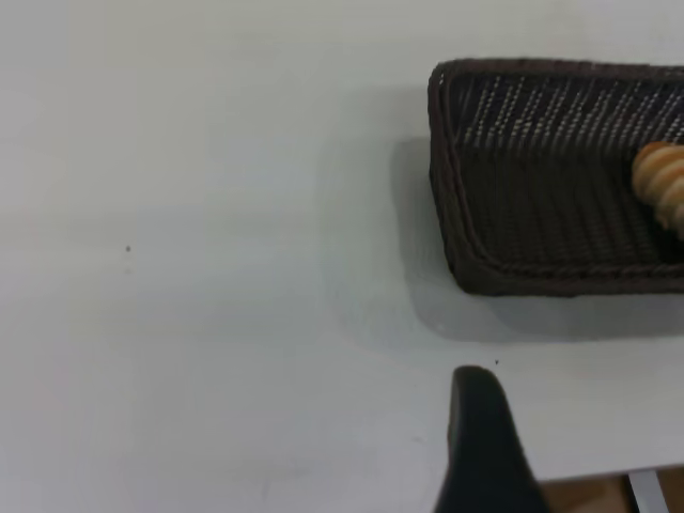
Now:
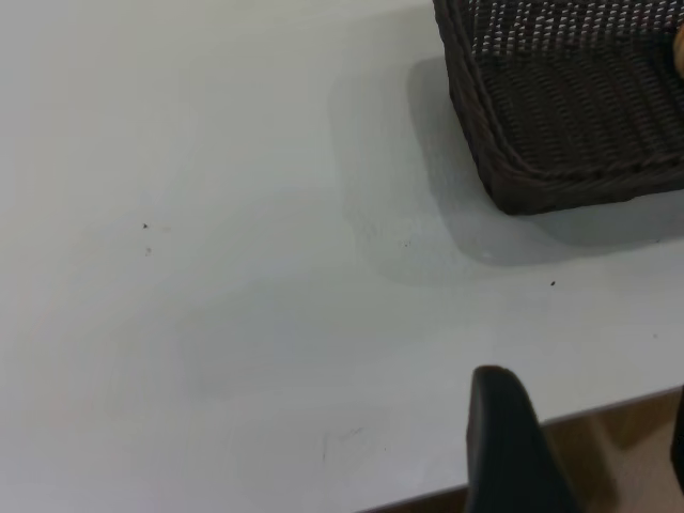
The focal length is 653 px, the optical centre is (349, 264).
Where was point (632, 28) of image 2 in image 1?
[599, 143]
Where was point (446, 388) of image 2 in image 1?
[387, 446]
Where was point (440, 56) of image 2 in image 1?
[426, 137]
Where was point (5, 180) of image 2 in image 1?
[0, 185]
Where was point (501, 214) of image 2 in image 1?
[461, 291]
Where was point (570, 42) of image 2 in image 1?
[542, 146]
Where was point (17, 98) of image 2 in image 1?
[24, 109]
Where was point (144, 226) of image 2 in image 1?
[127, 250]
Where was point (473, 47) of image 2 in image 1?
[456, 136]
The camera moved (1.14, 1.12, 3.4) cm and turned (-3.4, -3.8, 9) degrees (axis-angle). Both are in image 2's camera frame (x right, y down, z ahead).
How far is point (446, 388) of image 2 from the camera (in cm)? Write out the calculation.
Match in image 1: (387, 446)
Lens distortion: small
Without the rotation = (387, 446) rotated by (3.4, 3.8, -9) degrees = (455, 395)
Parallax in x = 455 - 446 = 9 px, too small to triangulate
Estimated depth ≈ 42.7 cm
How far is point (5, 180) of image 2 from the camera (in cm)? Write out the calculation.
Match in image 1: (0, 185)
Lens distortion: small
Without the rotation = (0, 185) rotated by (3.4, 3.8, -9) degrees = (41, 200)
Parallax in x = 41 - 5 = 36 px
Pixels from centre = 41 - 349 = -308 px
Depth = (focal length × move right - pixels from centre × move ahead) / parallax = (653 × 1.14 - (-308) × 3.4) / 36 = (744.42 - (-1047.2)) / 36 = 1791.62 / 36 = 49.8 cm
